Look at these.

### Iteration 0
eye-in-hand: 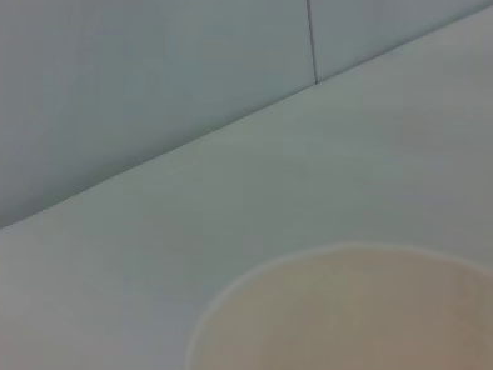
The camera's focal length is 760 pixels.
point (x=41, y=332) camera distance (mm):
323

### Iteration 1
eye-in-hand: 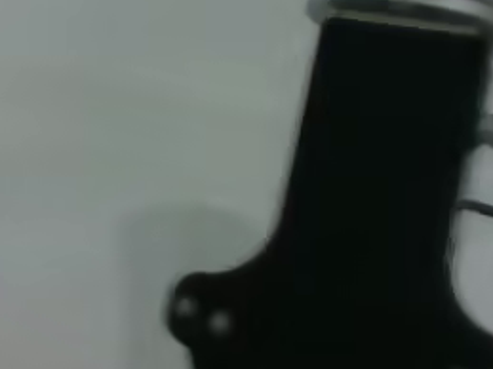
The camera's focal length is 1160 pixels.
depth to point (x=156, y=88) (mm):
659
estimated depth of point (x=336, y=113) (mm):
257
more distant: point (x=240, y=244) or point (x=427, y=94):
point (x=240, y=244)
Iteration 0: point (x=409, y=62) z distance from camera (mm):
644

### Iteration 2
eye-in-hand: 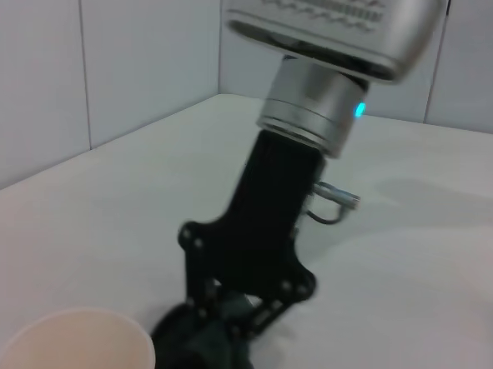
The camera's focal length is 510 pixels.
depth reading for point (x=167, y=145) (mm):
706
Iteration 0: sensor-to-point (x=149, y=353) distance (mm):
299
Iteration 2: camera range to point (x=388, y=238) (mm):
512

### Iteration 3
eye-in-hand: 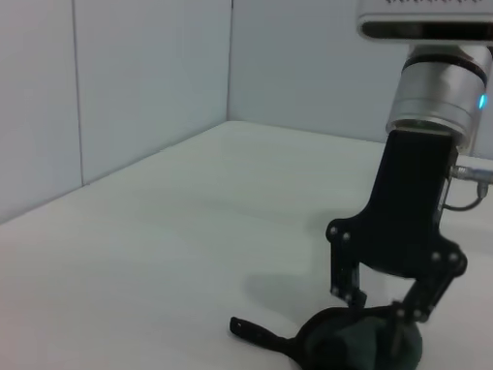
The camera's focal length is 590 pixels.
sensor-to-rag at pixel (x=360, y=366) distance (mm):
348
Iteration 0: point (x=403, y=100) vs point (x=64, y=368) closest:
point (x=64, y=368)
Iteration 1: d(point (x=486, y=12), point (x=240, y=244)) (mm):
268
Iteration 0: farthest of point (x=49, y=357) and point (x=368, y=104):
point (x=368, y=104)
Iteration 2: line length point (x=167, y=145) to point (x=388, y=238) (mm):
336
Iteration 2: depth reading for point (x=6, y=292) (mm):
393
